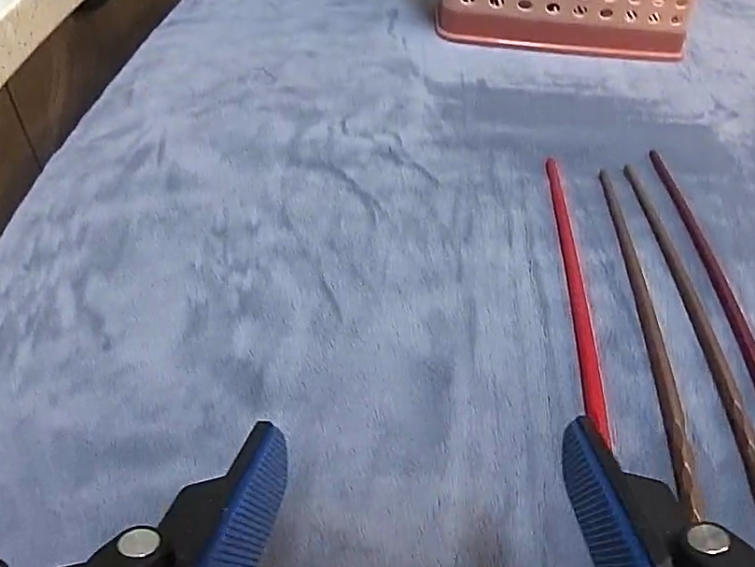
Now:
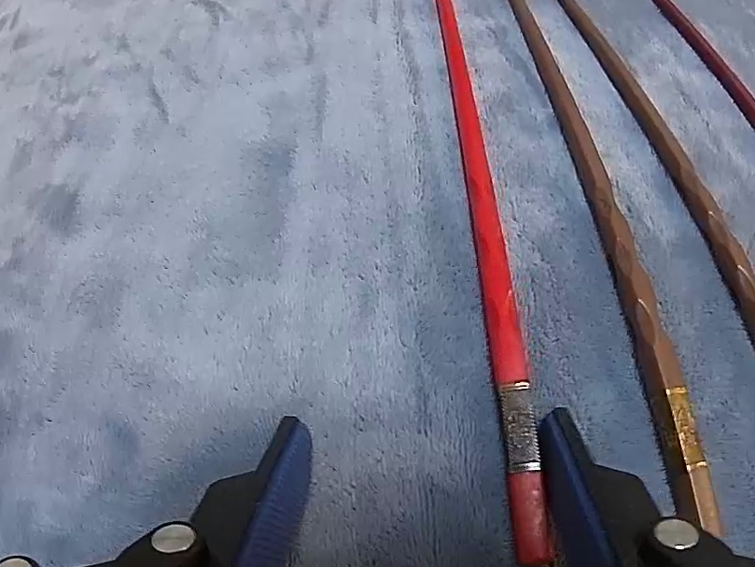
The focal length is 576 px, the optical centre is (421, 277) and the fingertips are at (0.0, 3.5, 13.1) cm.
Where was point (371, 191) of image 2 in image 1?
[513, 412]
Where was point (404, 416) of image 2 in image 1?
out of view
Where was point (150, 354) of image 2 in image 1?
[344, 524]
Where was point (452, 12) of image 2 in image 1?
[572, 244]
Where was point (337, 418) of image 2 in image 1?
out of view
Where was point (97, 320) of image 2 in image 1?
[295, 492]
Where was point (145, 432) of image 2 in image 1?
out of view
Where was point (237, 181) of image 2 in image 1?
[408, 389]
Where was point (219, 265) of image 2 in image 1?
[398, 460]
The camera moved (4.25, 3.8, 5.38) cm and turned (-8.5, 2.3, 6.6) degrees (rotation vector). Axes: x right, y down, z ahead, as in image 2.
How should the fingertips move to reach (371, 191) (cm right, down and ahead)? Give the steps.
Match in image 1: (513, 412)
Lens distortion: small
Corrected for the turn = (513, 412) rotated by (8.5, -2.3, -6.6) degrees = (497, 314)
Parallax in x = 497 - 371 = 126 px
Pixels from centre = 497 - 421 = 76 px
Depth = (focal length * move right - pixels from centre * move ahead) / parallax = (576 * 4.25 - 76 * 5.38) / 126 = (2448 - 408.88) / 126 = 2039.12 / 126 = 16.2 cm
Right of the camera = (x - centre x) * depth / focal length = (371 - 421) * 16.2 / 576 = -1.4 cm
Down from the camera = (y - centre y) * depth / focal length = (191 - 277) * 16.2 / 576 = -2.4 cm
Offset = (right, down, depth) - fingertips = (-1.4, -2.4, 16.2) - (0.0, 3.5, 13.1) = (-1.4, -5.9, 3.1) cm
Between the fingers? no
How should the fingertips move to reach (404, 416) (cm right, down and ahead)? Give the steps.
Match in image 1: out of view, so can't triangulate
Estimated depth ~ 12.3 cm
Right of the camera = (x - centre x) * depth / focal length = (404 - 421) * 12.3 / 576 = -0.4 cm
Down from the camera = (y - centre y) * depth / focal length = (416 - 277) * 12.3 / 576 = 3.0 cm
Offset = (right, down, depth) - fingertips = (-0.4, 3.0, 12.3) - (0.0, 3.5, 13.1) = (-0.4, -0.5, -0.8) cm
Between the fingers? yes
